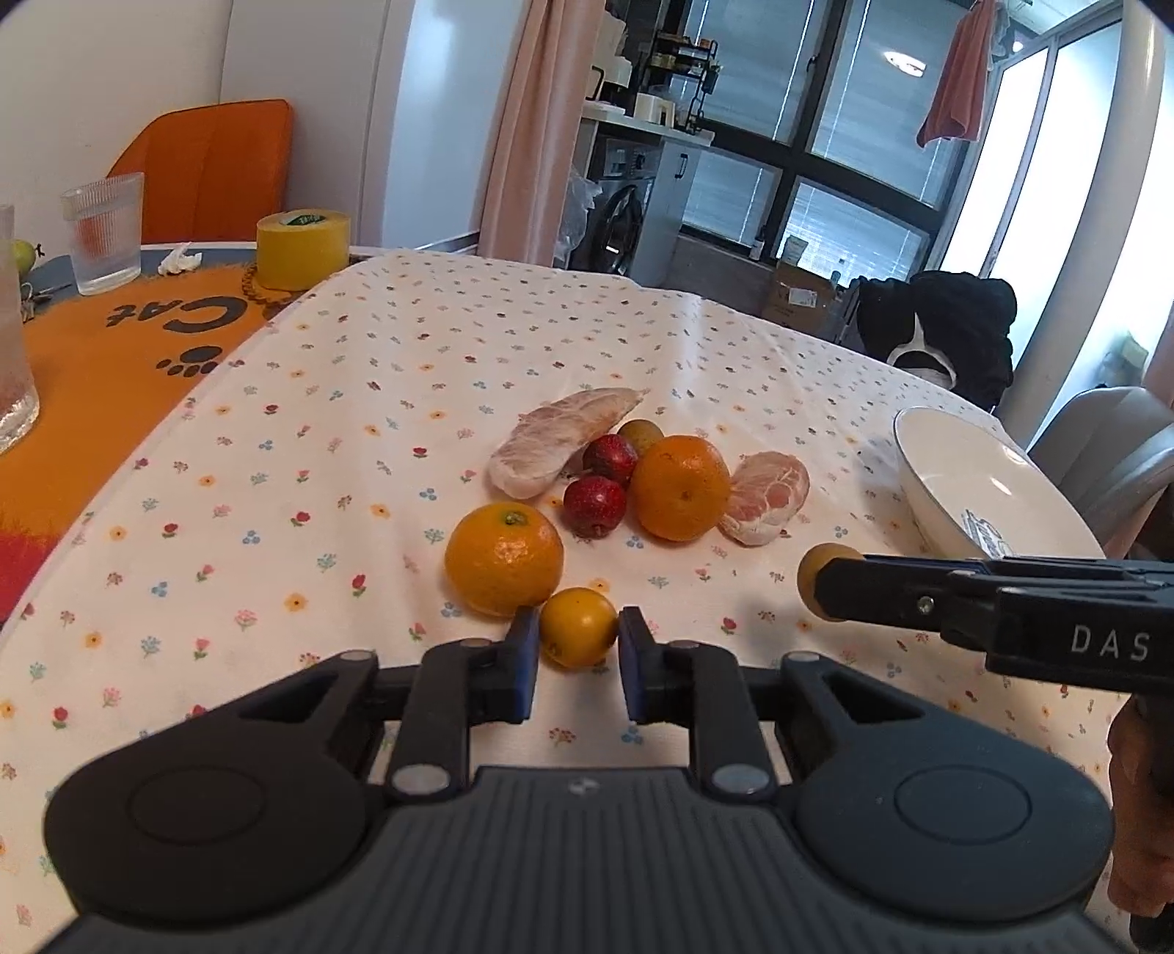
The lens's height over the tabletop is 153 millimetres.
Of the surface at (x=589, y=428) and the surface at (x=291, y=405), the surface at (x=589, y=428) is higher.
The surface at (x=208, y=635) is 0 millimetres above the tabletop.
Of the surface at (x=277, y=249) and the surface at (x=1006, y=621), the surface at (x=277, y=249) is lower.
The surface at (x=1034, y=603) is 99 millimetres above the tabletop.
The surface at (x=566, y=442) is 24 millimetres above the tabletop.
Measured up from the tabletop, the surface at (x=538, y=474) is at 23 millimetres.
